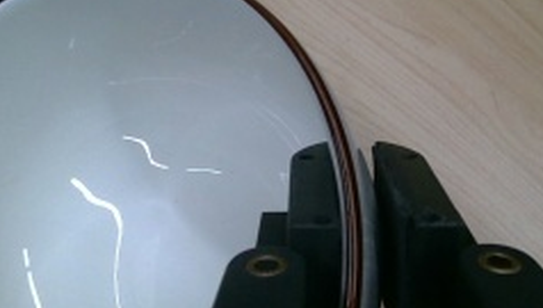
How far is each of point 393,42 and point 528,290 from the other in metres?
0.245

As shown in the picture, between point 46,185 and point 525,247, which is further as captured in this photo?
point 525,247

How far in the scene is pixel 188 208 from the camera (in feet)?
0.607

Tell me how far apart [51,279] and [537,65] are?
10.72 inches

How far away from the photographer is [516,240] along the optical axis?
255 mm

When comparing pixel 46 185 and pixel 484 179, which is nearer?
pixel 46 185

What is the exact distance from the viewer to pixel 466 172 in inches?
10.45

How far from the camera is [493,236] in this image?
0.840ft

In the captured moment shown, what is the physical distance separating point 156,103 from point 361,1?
0.170 m

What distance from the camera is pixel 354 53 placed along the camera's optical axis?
0.287 meters

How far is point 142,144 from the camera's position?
18.4cm

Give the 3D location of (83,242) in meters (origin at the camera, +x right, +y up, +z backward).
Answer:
(-0.069, -0.033, -0.190)

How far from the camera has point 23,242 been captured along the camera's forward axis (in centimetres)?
18.6

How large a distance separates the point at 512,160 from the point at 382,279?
215mm

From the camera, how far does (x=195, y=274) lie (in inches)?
7.14

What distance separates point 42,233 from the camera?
0.187 meters

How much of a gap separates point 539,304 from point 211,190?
0.439 feet

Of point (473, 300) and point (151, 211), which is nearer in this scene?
point (473, 300)

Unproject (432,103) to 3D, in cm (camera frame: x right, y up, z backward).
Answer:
(9.2, 2.9, -27.7)

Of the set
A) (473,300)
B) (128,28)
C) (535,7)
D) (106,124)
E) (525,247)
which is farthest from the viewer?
(535,7)

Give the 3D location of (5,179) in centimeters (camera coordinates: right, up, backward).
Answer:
(-9.2, -0.9, -18.2)

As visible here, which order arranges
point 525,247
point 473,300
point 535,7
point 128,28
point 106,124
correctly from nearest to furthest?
point 473,300 < point 128,28 < point 106,124 < point 525,247 < point 535,7

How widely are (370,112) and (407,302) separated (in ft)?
0.689
